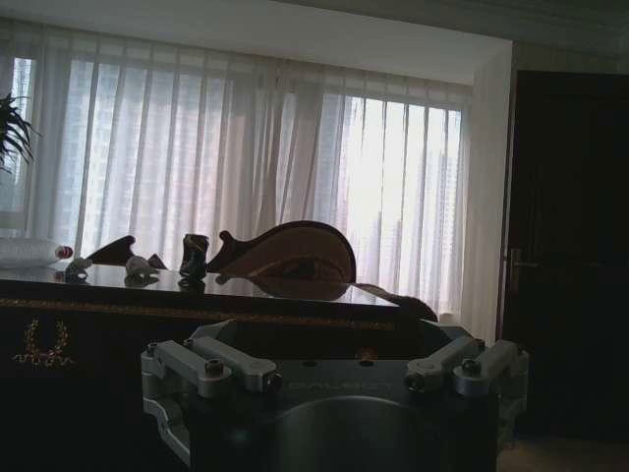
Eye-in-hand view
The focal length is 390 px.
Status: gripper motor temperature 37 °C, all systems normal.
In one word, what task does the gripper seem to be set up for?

Grasping

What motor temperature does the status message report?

37 °C

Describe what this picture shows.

A robot gripper faces a dark desk with a bottle and a few small objects on it, in a dim room with sheer curtains over bright windows and a dark door on the right.

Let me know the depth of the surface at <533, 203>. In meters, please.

It's roughly 2.14 m from the lens.

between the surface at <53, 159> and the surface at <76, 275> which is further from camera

The surface at <53, 159> lies farther out.

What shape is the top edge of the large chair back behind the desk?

It is curved, like a rounded arch.

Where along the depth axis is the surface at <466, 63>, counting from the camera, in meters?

Roughly 2.64 m from the viewpoint.

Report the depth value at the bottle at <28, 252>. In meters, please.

Roughly 0.82 m from the viewpoint.

